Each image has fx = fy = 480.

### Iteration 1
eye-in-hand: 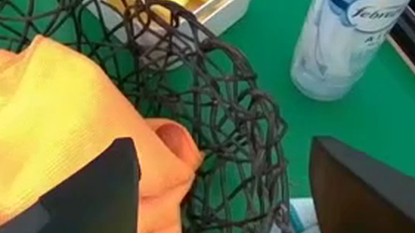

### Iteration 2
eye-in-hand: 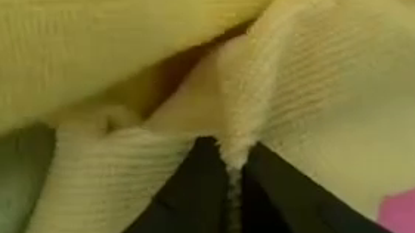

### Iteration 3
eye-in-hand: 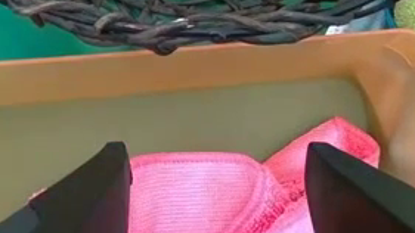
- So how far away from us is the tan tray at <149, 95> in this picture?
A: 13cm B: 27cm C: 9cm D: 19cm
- B: 27cm
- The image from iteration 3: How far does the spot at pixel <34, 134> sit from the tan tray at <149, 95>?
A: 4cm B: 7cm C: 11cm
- B: 7cm
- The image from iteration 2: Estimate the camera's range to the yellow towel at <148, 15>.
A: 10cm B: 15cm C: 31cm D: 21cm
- A: 10cm
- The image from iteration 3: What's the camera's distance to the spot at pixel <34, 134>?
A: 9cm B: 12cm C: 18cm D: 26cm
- D: 26cm
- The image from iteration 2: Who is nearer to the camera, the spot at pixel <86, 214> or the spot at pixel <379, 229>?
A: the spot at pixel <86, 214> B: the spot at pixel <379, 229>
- B: the spot at pixel <379, 229>
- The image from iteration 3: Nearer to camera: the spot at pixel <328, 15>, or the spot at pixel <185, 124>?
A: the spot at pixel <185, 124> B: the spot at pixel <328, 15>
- B: the spot at pixel <328, 15>
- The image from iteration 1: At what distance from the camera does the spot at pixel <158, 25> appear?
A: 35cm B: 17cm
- A: 35cm
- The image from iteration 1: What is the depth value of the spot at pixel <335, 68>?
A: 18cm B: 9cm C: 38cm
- C: 38cm
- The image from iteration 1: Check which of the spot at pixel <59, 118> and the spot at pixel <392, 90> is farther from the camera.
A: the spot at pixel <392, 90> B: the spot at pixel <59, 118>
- A: the spot at pixel <392, 90>
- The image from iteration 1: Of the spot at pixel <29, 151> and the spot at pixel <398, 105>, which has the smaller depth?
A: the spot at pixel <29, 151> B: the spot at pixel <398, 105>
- A: the spot at pixel <29, 151>
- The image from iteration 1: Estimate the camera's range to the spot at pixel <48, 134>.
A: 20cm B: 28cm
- B: 28cm
